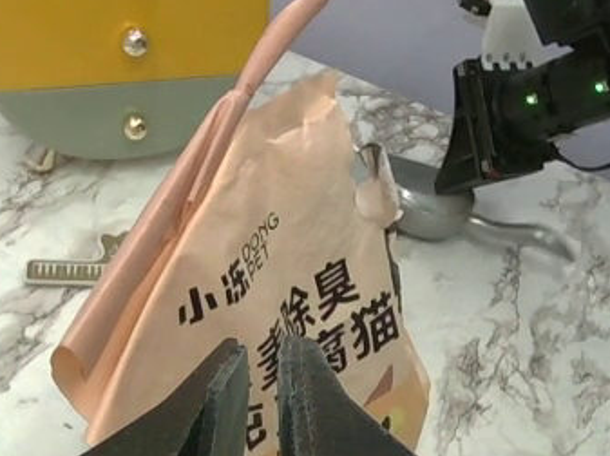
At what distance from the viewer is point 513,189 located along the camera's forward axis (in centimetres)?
71.9

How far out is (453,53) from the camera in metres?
0.805

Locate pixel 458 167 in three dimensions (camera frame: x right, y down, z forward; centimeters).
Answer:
(12.5, -4.9, 58.0)

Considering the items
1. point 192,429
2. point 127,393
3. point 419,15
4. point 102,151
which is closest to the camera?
point 192,429

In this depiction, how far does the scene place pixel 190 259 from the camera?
0.229 m

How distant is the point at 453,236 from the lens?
0.650m

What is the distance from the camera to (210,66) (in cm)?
59.5

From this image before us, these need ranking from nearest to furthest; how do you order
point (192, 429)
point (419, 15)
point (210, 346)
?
point (192, 429), point (210, 346), point (419, 15)

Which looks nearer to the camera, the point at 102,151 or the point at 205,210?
the point at 205,210

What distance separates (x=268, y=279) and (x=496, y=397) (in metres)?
0.321

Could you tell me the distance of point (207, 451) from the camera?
88mm

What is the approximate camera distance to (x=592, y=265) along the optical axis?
65.3cm

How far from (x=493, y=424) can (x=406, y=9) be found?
0.484 metres

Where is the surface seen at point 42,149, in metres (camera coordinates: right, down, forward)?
(-0.226, -0.067, 0.610)

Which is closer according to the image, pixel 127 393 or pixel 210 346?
pixel 127 393

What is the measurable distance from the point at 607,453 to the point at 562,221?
256 mm

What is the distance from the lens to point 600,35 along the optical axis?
45.8cm

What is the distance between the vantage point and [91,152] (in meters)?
0.613

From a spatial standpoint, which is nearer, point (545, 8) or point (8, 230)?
point (545, 8)

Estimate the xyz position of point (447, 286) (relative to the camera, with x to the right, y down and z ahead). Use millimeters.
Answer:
(121, 50, 602)

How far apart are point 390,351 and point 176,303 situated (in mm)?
139

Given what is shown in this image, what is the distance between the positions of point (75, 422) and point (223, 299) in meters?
0.267

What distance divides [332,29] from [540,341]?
45.9cm
